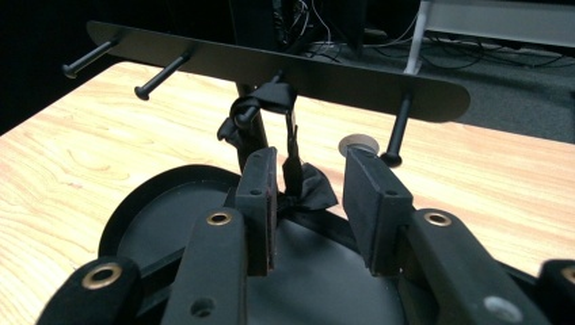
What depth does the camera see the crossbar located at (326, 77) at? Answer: I'd estimate 14.9 cm.
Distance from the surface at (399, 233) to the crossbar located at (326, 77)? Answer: approx 9.6 cm
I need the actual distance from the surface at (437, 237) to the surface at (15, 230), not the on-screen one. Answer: 45.4 cm
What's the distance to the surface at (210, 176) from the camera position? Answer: Around 34.7 cm.
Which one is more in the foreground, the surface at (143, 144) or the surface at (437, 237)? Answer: The surface at (437, 237), by the look of it.
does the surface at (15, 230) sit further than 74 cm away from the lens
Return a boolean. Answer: false
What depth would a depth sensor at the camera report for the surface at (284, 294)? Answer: It's roughly 25.5 cm from the lens.
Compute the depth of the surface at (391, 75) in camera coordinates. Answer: I'd estimate 13.3 cm.
